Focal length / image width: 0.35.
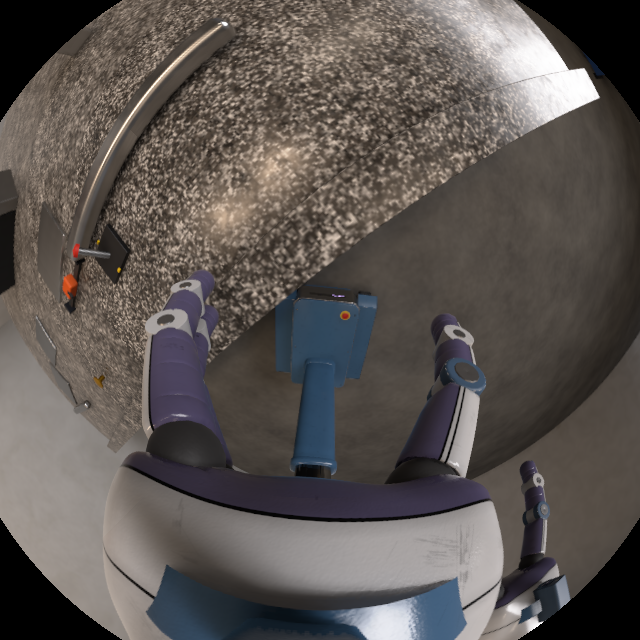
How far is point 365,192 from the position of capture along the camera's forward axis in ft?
0.841

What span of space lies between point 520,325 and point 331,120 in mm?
2017

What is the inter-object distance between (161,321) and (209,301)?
30.5 cm

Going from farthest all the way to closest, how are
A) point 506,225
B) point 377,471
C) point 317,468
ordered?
point 377,471
point 506,225
point 317,468

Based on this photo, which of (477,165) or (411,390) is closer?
(477,165)

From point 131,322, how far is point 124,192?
32.4 centimetres

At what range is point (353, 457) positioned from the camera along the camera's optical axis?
2.317 m

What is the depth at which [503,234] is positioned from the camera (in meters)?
1.046

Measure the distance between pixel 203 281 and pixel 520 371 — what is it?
8.633 ft

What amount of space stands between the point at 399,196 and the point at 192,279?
268 mm

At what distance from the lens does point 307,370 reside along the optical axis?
3.747 feet

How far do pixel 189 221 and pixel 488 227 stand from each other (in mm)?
1505

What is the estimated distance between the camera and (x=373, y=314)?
1.155m

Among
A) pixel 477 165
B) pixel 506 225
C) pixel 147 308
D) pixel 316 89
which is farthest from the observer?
pixel 506 225

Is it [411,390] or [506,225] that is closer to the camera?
[506,225]

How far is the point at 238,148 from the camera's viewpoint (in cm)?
27.2

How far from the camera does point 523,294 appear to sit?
1.230 metres

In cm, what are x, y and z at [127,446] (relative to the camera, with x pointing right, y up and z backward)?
(-220.7, -145.0, -163.6)

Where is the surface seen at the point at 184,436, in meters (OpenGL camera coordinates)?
(-0.027, -0.024, -0.036)

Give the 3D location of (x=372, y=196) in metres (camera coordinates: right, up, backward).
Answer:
(0.068, 0.160, -0.258)

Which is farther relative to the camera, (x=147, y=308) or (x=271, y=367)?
(x=271, y=367)

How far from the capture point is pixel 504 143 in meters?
0.186

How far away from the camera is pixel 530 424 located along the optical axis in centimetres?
220.2
